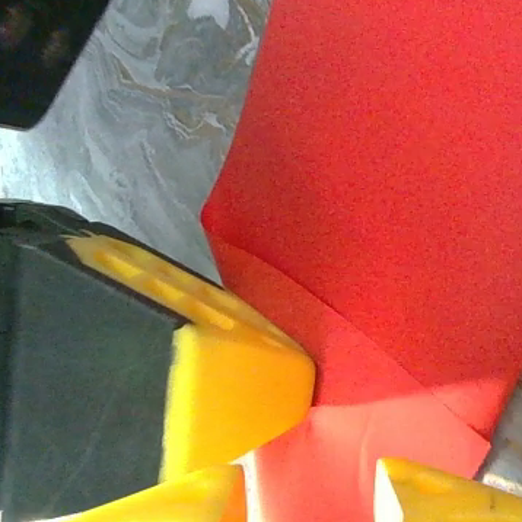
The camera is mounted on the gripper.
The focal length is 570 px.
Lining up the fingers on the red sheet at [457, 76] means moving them 3cm right and 6cm up.
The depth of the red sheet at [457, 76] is 11cm.
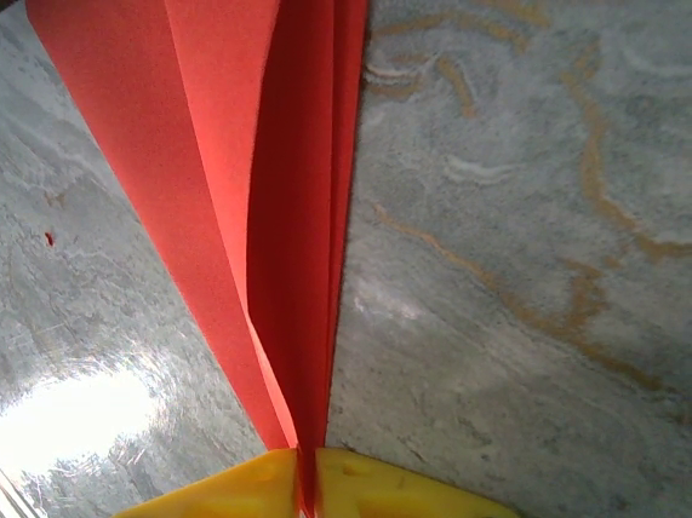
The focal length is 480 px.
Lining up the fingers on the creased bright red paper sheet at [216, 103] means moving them 2cm left and 7cm up.
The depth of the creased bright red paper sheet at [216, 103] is 8cm.
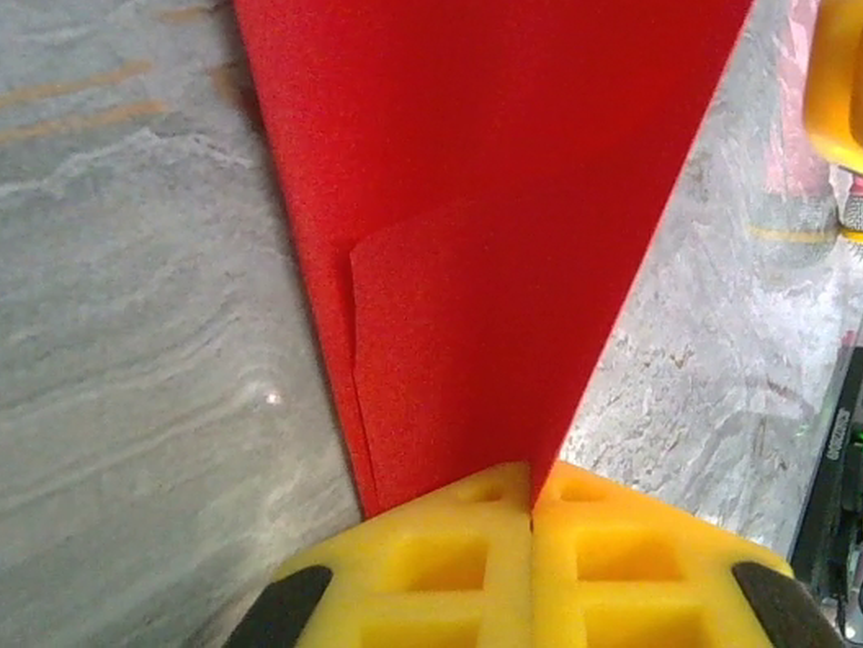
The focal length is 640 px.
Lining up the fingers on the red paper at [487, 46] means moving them 1cm left and 6cm up.
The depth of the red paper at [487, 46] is 8cm.
